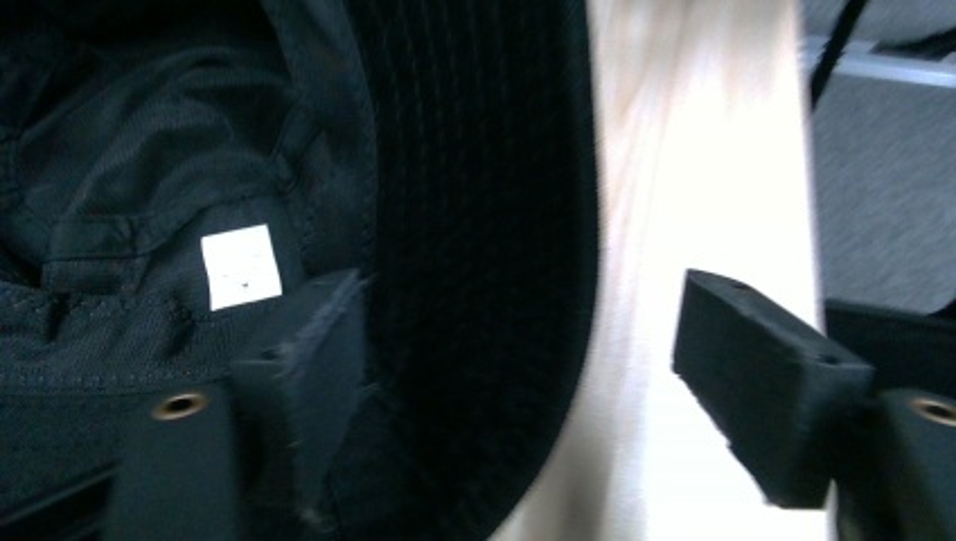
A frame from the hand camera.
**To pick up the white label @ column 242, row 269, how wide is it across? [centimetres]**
Around 2.3 centimetres across.

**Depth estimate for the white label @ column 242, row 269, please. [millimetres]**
160 millimetres.

